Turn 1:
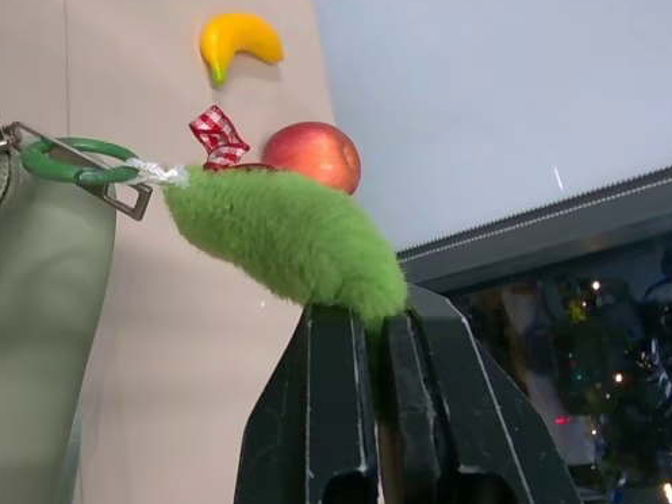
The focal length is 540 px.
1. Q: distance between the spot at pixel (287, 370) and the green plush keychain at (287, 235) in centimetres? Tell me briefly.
I'd say 2.5 cm.
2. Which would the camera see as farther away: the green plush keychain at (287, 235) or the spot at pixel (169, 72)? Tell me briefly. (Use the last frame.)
The spot at pixel (169, 72) is the farther one.
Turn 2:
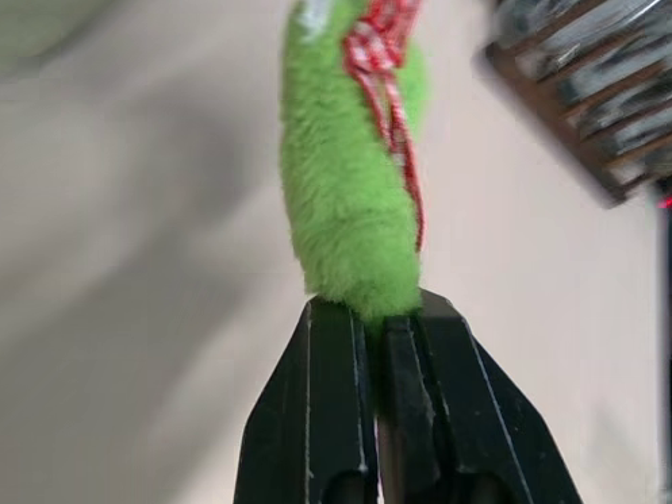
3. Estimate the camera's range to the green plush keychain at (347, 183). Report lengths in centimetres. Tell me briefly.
About 8.6 cm.
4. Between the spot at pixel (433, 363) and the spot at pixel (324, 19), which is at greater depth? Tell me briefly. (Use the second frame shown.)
I'd go with the spot at pixel (324, 19).
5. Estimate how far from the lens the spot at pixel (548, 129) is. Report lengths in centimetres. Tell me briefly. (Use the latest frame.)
44.4 cm or so.
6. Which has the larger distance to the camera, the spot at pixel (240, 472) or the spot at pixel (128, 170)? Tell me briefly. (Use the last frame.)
The spot at pixel (128, 170), it's more distant.
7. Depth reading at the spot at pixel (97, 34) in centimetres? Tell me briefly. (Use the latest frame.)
The depth is 16.8 cm.
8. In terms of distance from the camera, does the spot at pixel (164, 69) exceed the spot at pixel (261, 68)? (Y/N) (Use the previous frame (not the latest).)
N
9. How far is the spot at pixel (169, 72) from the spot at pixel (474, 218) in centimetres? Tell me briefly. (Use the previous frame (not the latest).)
About 51.1 cm, straight-line.
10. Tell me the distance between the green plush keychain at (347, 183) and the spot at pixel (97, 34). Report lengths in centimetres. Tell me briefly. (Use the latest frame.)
approx 12.7 cm
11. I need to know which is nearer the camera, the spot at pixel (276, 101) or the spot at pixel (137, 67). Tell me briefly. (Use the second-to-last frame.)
The spot at pixel (137, 67) is nearer the lens.
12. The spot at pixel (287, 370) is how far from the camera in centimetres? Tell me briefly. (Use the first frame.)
The depth is 7.1 cm.
